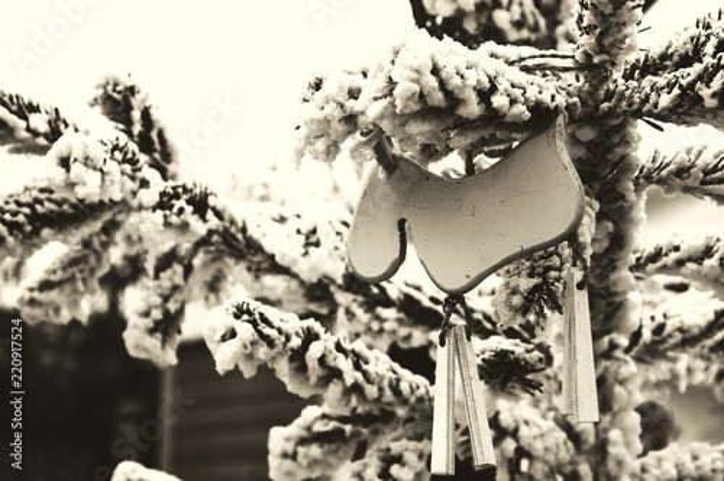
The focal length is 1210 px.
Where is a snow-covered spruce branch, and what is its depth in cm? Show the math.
Location: (424, 102)
Edges: (303, 113), (572, 99)
Span in the image = sqrt((572 - 303)**2 + (113 - 99)**2) = 269 px
Real span ~ 8.5 cm
Depth = focal length * real span / span in the image = 1210 * 8.5 / 269 = 38.2 cm
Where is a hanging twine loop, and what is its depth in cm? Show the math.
Location: (451, 310)
Edges: (443, 345), (459, 294)
Span in the image = sqrt((459 - 443)**2 + (345 - 294)**2) = 53 px
Real span ~ 2.0 cm
Depth = focal length * real span / span in the image = 1210 * 2.0 / 53 = 45.7 cm
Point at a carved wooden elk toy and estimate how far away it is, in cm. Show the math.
Location: (469, 257)
Edges: (464, 178), (493, 462)
Span in the image = sqrt((493 - 464)**2 + (462 - 178)**2) = 285 px
Real span ~ 10.1 cm
Depth = focal length * real span / span in the image = 1210 * 10.1 / 285 = 42.9 cm
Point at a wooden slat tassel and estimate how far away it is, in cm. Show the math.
Location: (579, 352)
Edges: (574, 268), (584, 422)
Span in the image = sqrt((584 - 574)**2 + (422 - 268)**2) = 154 px
Real span ~ 5.4 cm
Depth = focal length * real span / span in the image = 1210 * 5.4 / 154 = 42.4 cm
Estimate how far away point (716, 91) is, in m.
0.396
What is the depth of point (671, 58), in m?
0.430
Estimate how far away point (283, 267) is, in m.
0.540
